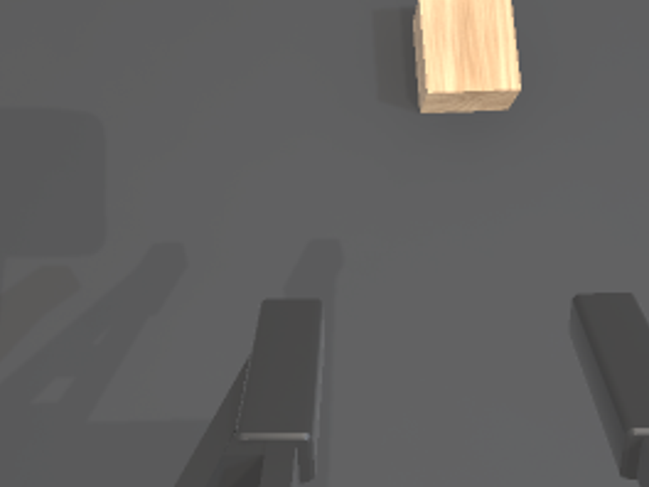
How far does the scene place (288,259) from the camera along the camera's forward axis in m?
0.27

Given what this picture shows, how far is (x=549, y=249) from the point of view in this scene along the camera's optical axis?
26.8cm

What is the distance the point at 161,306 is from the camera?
0.864 ft

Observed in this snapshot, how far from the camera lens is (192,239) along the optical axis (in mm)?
267

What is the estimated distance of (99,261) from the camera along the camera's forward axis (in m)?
0.27

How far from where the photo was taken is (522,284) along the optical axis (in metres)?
0.27

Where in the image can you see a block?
(465, 52)

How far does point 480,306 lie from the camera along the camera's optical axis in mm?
264

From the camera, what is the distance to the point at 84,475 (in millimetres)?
253

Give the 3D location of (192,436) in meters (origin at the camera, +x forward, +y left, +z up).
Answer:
(0.256, 0.039, -0.057)

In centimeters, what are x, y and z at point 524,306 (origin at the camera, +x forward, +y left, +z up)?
(26.4, -6.2, -1.9)
